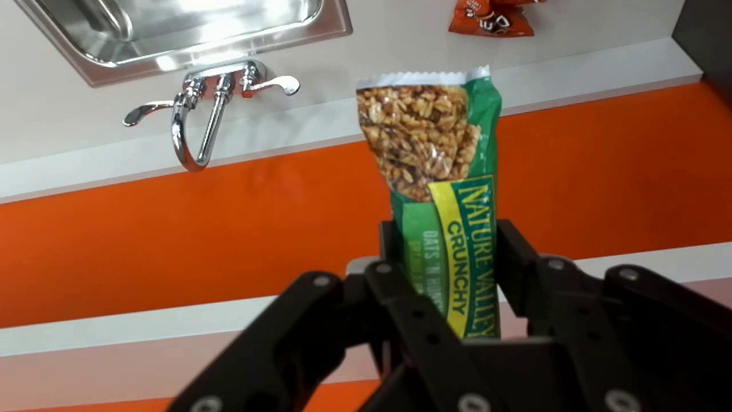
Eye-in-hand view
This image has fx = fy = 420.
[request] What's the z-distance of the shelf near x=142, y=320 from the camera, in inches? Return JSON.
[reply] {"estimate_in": 13.6}
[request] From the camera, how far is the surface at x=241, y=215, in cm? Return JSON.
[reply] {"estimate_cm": 68.4}
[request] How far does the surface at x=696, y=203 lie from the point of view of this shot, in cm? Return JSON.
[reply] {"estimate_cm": 54.4}
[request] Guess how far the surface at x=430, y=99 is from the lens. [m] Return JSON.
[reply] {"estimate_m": 0.140}
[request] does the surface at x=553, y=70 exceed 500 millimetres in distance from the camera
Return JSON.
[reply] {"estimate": true}
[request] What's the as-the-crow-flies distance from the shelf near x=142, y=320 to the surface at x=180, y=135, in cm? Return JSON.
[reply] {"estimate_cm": 27.9}
